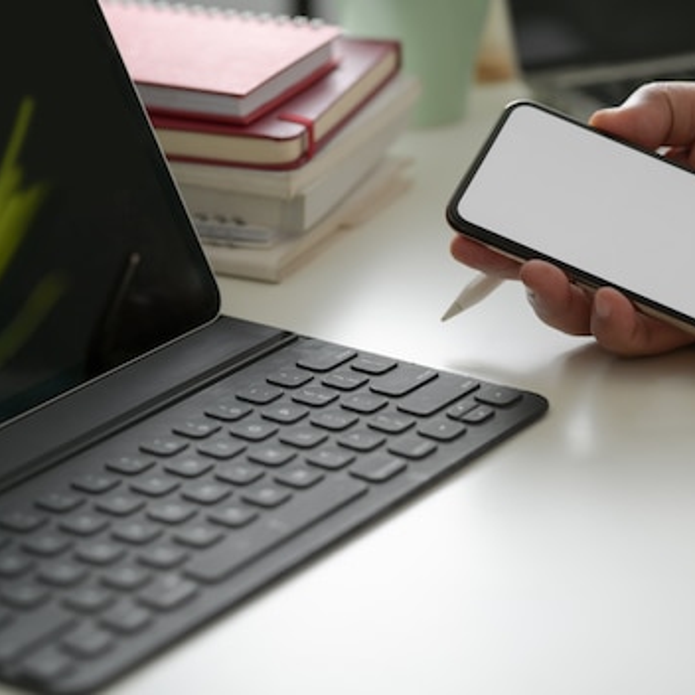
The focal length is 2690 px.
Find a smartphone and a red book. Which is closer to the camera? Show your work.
Smartphone: at (648, 231), depth ~ 105.8 cm
Red book: at (287, 117), depth ~ 116.7 cm
Compare the depths: 105.8 < 116.7
Closer to the camera: smartphone
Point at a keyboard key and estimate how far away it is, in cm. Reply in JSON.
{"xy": [273, 530], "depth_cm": 92.0}
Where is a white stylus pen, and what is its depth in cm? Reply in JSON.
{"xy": [492, 283], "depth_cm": 109.4}
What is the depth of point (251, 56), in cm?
118.9
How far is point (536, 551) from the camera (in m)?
0.926
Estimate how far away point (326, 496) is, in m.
0.943
